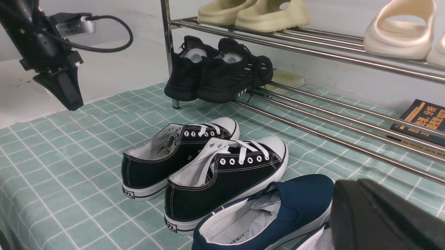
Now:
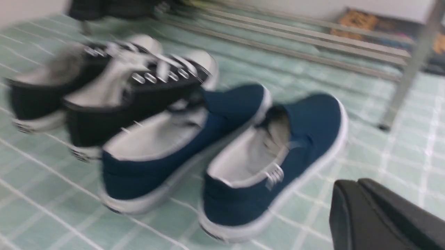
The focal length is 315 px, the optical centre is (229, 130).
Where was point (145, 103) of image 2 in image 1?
[226, 184]
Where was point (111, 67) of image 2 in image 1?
[202, 150]
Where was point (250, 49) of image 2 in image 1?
[319, 135]
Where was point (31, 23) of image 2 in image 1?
[134, 94]
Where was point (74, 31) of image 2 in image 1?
[168, 104]
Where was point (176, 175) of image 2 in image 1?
out of view
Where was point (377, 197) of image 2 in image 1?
on the gripper
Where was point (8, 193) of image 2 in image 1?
out of view
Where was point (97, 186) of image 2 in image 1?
out of view
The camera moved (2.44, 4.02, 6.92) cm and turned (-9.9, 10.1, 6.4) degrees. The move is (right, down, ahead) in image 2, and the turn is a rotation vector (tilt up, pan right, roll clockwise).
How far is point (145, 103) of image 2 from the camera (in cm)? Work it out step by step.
Same point in image 1: (226, 184)
Lens distortion: small
Without the rotation = (226, 184) rotated by (9.9, -10.1, -6.4) degrees = (173, 133)
Disparity in y = 133 - 103 = 30 px
Pixels from centre = 133 - 130 = 3 px
Depth = (focal length · move down - pixels from centre · move ahead) / disparity = (315 · 4.02 - 3 · 6.92) / 30 = (1266.3 - 20.76) / 30 = 1245.54 / 30 = 41.5 cm
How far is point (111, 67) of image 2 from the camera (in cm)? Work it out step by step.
Same point in image 1: (202, 150)
Lens distortion: small
Without the rotation = (202, 150) rotated by (9.9, -10.1, -6.4) degrees = (144, 101)
Disparity in y = 101 - 67 = 34 px
Pixels from centre = 101 - 130 = -29 px
Depth = (focal length · move down - pixels from centre · move ahead) / disparity = (315 · 4.02 - (-29) · 6.92) / 34 = (1266.3 - (-200.68)) / 34 = 1466.98 / 34 = 43.1 cm
